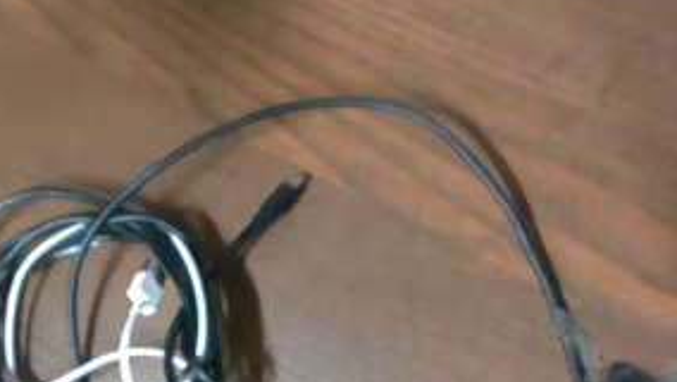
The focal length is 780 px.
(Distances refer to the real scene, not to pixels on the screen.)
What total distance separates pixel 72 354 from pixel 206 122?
13.3 cm

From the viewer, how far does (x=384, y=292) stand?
1.147 ft

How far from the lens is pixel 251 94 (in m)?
0.388

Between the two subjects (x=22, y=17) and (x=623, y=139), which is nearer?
(x=623, y=139)

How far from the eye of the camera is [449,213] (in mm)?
354

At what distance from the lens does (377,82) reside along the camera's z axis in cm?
37.8

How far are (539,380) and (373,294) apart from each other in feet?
0.246

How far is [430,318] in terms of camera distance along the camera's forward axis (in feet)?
1.126

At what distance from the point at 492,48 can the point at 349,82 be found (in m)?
0.067

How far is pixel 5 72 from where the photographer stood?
1.383ft

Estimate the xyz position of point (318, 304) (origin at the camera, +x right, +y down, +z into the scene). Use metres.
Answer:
(-0.011, 0.051, 0.353)

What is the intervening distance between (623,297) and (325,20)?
0.185 m

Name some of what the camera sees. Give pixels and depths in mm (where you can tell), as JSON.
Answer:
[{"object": "coil", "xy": [94, 330], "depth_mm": 369}, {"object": "black cable", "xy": [415, 115]}]

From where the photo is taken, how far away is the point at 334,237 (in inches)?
14.18

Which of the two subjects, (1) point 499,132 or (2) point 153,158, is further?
(2) point 153,158

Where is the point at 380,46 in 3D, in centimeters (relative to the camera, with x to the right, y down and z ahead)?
(1.9, -7.0, 38.2)

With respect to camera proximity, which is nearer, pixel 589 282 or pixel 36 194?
pixel 589 282

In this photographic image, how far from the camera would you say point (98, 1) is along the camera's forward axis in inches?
16.63
